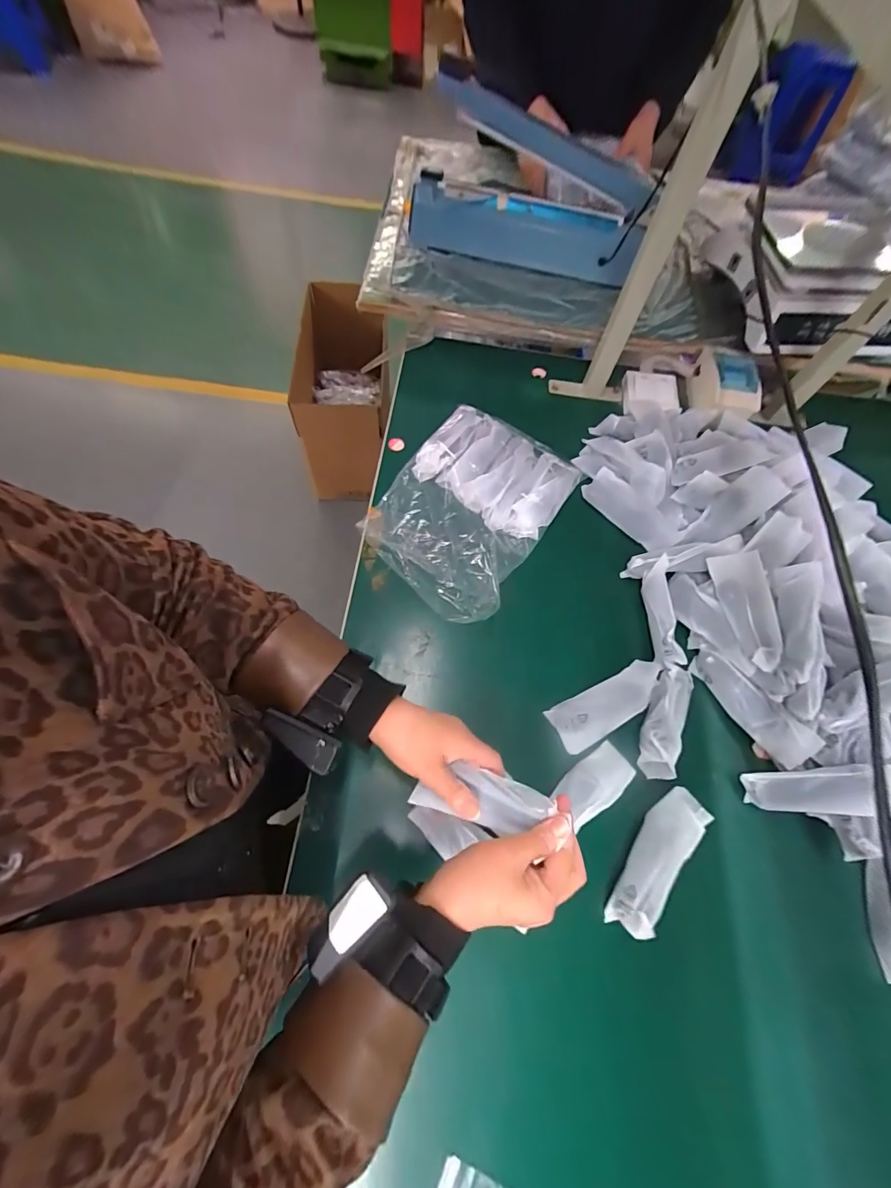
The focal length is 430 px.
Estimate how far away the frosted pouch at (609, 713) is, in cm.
52.5
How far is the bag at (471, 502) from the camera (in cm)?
60.7
